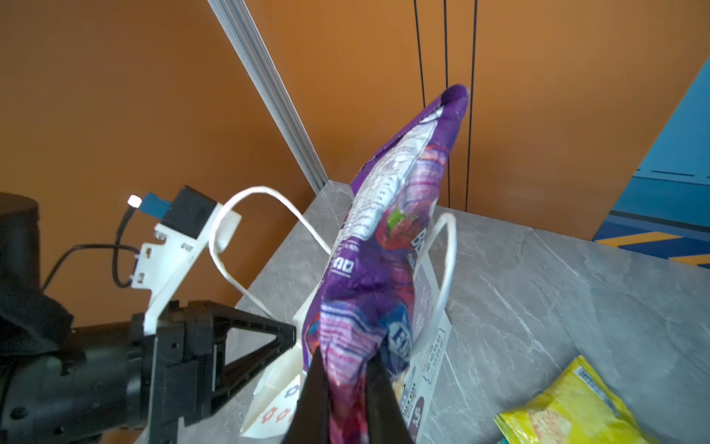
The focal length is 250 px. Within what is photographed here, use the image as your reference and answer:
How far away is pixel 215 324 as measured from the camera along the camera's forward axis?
180mm

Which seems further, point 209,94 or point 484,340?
point 209,94

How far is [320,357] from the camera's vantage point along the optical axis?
84 mm

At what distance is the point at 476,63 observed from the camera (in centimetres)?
33.3

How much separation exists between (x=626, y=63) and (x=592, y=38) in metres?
0.043

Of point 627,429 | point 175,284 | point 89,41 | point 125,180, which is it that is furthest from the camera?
point 125,180

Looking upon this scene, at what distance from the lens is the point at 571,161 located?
14.10 inches

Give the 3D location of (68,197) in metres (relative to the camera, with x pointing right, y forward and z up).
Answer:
(-0.406, 0.363, 0.025)

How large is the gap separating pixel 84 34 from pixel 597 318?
819mm

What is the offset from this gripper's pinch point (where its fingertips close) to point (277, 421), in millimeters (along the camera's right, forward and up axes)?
(-60, 124, -119)

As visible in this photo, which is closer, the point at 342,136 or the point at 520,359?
the point at 520,359

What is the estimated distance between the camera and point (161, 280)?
17.6 cm

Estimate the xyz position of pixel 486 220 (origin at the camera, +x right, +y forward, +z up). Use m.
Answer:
(0.291, 0.517, -0.010)

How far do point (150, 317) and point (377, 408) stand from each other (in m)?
0.165

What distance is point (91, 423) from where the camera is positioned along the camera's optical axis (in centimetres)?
14.1

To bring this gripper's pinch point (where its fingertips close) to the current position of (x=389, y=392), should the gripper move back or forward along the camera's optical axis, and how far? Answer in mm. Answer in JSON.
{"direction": "back", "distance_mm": 24}

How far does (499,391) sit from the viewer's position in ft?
1.158

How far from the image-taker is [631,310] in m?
0.359

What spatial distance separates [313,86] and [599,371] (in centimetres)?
63.3

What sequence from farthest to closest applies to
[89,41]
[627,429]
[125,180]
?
[125,180]
[89,41]
[627,429]

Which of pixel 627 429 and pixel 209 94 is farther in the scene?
pixel 209 94

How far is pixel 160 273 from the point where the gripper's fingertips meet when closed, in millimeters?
154

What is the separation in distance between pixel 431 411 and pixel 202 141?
0.586m

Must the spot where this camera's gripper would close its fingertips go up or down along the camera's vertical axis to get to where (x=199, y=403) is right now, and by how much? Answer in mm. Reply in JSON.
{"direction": "down", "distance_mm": 67}

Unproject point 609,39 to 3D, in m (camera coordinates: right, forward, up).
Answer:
(0.269, 0.255, 0.169)

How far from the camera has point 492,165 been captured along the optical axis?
0.430 m

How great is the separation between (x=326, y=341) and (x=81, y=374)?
16.4 cm
